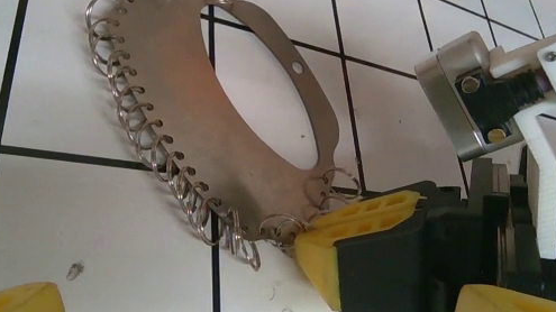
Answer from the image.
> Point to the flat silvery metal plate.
165,85
